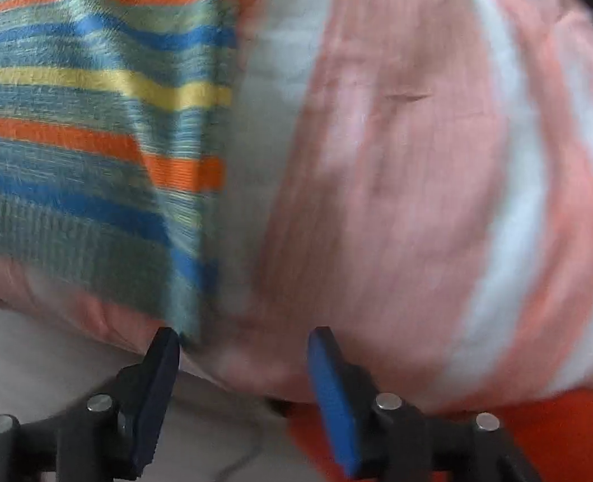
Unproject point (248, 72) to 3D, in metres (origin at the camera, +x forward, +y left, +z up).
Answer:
(0.110, 0.015, 0.059)

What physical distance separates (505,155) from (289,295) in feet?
0.330

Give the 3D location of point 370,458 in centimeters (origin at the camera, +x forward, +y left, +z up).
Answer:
(6.4, -1.8, -4.7)

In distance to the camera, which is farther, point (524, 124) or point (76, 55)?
point (524, 124)

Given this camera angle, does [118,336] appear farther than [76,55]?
Yes

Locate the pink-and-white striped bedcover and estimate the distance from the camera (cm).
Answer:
(433,144), 11.4 cm

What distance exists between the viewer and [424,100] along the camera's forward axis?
4.64 inches

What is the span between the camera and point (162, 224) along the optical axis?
104 mm

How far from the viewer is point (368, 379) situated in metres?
0.088

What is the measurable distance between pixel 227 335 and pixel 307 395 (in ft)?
0.152

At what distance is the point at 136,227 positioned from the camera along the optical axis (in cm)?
10.4

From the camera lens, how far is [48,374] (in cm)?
55.5

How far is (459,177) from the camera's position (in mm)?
113

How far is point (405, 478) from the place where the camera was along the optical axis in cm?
5.4

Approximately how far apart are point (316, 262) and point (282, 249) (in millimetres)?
11

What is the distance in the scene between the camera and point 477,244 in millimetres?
109

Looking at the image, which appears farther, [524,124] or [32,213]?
[524,124]

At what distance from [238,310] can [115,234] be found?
0.160 ft
